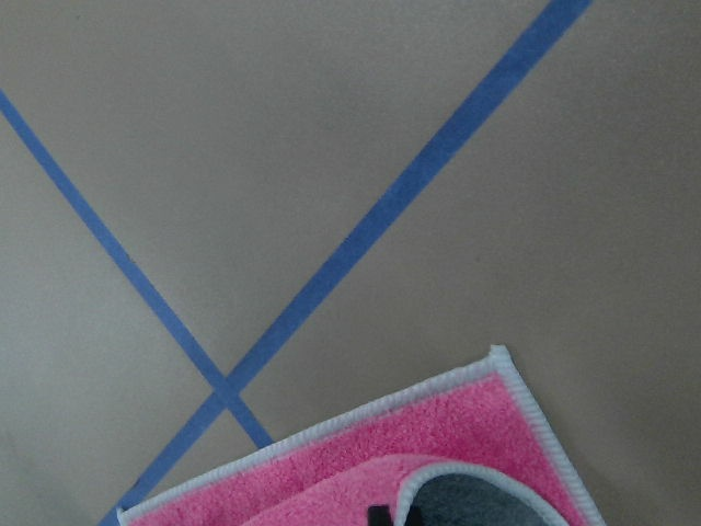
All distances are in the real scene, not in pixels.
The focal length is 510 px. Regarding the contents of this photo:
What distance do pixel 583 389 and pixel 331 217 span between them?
110mm

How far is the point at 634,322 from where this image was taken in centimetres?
15.9

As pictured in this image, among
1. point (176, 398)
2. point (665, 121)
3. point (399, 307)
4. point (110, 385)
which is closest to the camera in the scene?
point (665, 121)

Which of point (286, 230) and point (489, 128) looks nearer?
point (489, 128)

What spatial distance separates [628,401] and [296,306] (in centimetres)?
12.7

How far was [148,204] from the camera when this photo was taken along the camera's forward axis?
24.8cm

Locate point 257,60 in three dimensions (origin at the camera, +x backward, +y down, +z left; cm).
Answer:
(-20.9, -8.3, 3.8)

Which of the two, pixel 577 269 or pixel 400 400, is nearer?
pixel 577 269

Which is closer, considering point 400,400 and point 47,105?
point 400,400

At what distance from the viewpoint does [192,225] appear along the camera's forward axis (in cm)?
23.7

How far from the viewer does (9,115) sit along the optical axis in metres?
0.289

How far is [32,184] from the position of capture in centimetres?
28.7

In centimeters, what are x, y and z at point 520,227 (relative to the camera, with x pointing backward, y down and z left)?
(-17.0, -1.1, -5.7)

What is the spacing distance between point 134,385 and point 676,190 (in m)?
0.259

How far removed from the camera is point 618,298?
0.160 m

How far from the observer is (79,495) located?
306mm

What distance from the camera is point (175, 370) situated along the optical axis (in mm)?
254

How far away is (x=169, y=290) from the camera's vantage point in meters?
0.249

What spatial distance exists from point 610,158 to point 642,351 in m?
0.061

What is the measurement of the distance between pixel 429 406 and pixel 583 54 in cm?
13.1

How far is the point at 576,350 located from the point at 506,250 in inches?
1.57

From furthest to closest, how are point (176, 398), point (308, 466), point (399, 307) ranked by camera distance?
point (176, 398) → point (308, 466) → point (399, 307)

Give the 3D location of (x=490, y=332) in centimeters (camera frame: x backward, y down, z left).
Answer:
(-18.0, 2.5, -5.0)
